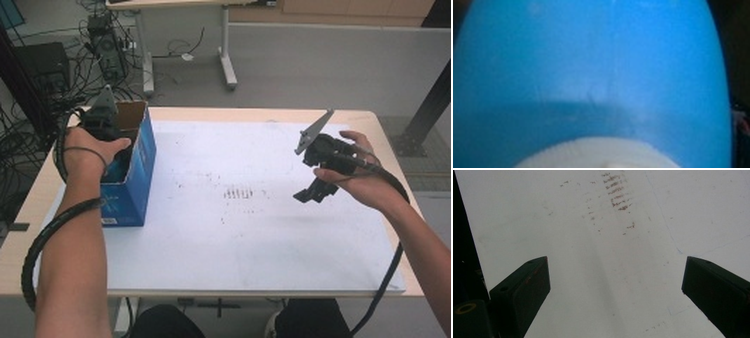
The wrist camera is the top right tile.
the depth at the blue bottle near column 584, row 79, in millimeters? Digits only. 65
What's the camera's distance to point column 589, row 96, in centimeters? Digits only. 6.5
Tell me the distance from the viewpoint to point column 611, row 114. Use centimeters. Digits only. 6.6
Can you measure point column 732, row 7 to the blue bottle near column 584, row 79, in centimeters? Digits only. 7.7
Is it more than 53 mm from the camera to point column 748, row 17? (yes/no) yes
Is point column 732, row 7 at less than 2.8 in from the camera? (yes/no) no
